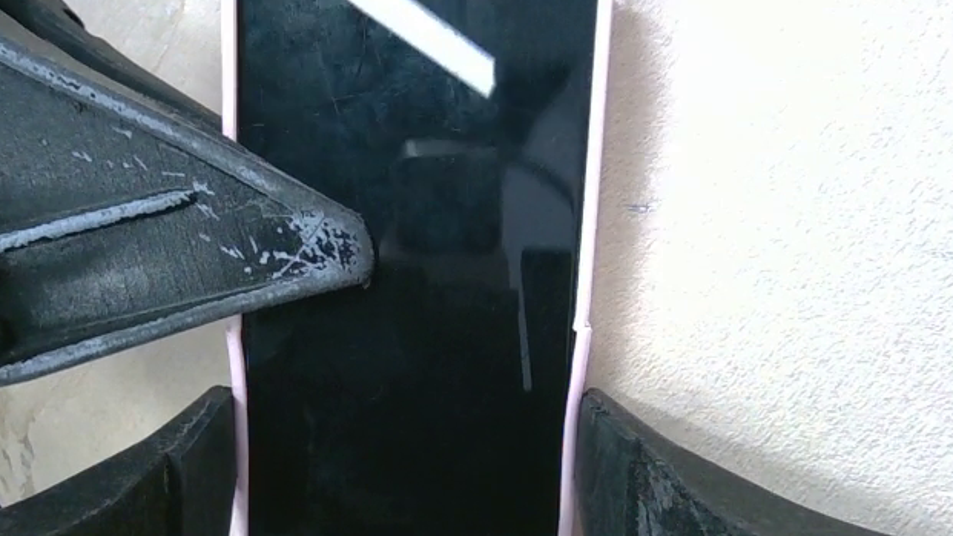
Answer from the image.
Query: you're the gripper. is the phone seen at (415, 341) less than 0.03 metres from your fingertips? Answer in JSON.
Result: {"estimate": true}
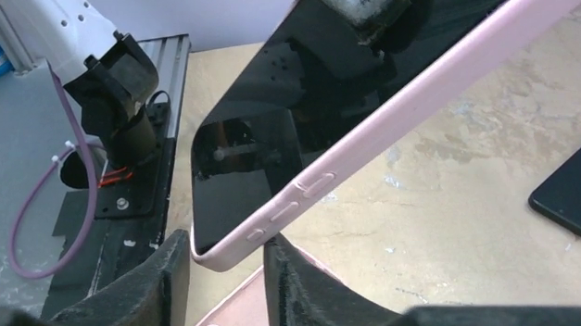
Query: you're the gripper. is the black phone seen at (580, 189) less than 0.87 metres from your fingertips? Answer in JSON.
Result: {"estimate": true}
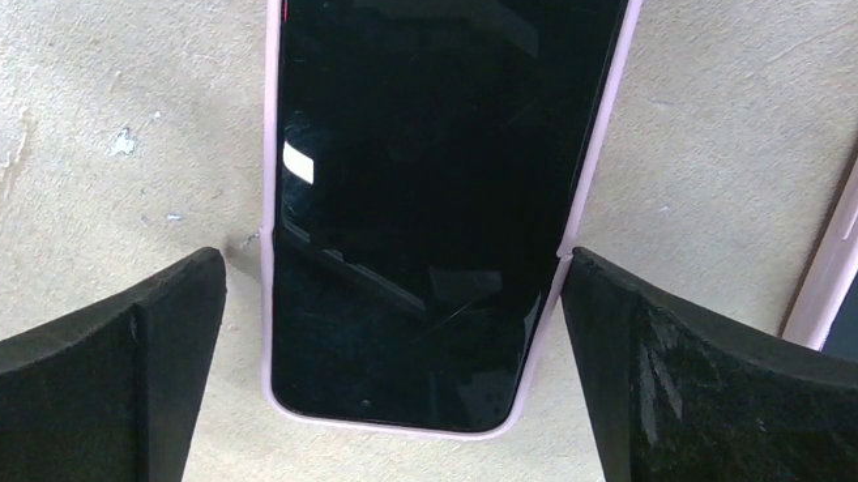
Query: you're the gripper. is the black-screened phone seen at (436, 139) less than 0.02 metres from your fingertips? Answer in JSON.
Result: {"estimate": false}
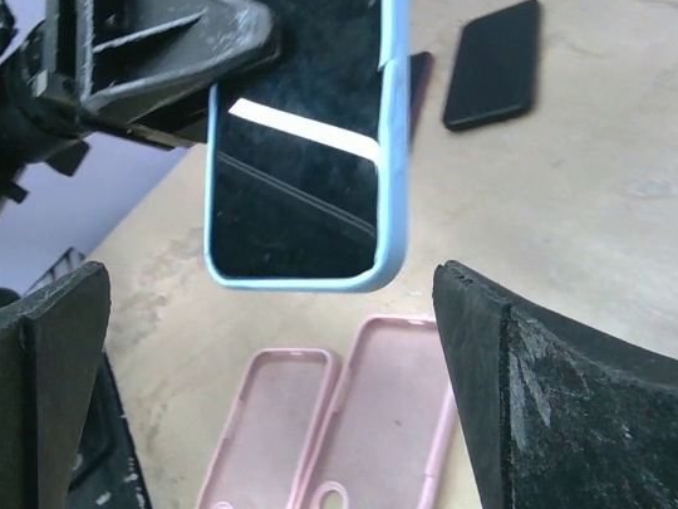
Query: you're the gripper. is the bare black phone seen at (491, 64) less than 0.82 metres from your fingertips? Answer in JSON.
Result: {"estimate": true}
